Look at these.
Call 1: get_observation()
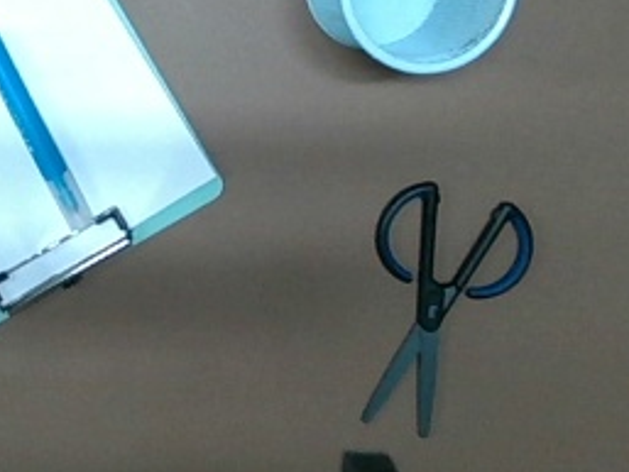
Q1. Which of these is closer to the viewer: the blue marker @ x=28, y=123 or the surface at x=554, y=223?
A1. blue marker @ x=28, y=123

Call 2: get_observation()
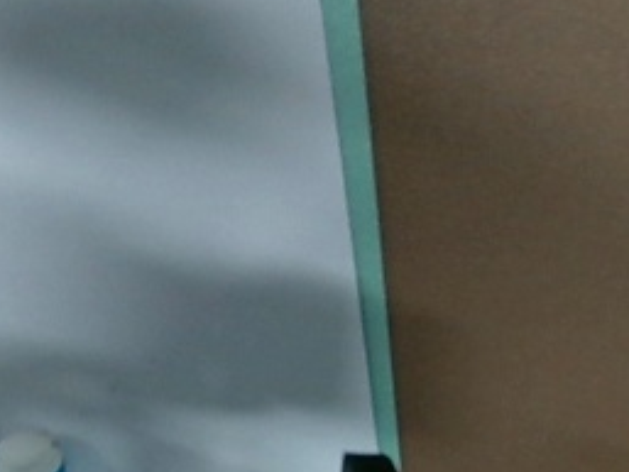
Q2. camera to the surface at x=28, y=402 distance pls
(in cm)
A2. 19.4

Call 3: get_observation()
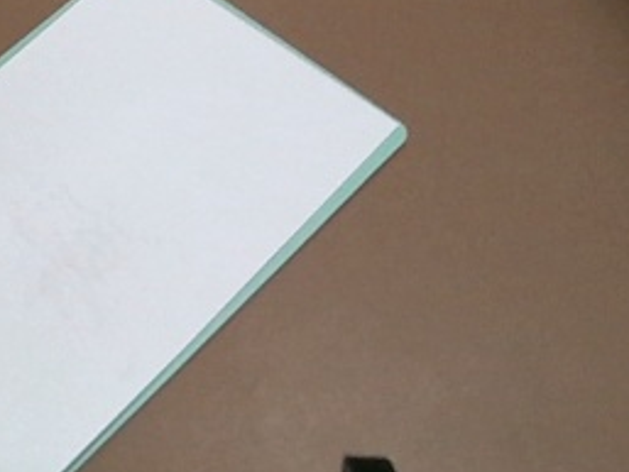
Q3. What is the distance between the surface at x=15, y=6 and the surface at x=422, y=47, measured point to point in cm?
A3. 25.6

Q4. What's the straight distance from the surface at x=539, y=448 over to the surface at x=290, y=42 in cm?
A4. 26.1

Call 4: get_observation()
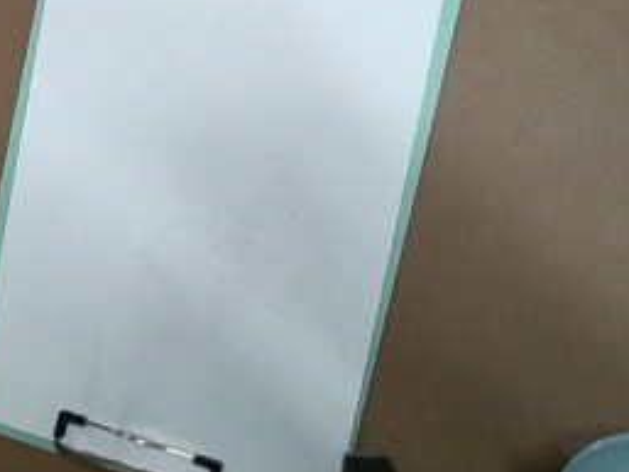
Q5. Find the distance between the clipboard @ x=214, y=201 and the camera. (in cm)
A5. 50.3

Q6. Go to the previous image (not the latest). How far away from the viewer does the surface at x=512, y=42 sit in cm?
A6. 57.7

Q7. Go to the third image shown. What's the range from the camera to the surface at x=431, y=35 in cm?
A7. 57.7

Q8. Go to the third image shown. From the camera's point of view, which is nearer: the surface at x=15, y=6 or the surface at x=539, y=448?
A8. surface at x=539, y=448

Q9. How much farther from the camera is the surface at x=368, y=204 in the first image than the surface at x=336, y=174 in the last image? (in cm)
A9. 10.5

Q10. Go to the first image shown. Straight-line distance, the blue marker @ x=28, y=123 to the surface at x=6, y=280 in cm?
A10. 9.9

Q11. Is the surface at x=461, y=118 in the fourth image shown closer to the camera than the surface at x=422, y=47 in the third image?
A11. Yes

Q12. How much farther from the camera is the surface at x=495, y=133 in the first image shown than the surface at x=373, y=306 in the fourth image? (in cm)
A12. 10.5

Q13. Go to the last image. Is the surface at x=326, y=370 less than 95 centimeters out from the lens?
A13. Yes

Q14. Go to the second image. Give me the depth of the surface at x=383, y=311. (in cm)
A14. 20.1

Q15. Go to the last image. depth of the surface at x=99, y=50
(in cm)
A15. 50.1

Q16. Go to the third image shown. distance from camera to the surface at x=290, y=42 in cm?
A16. 57.2

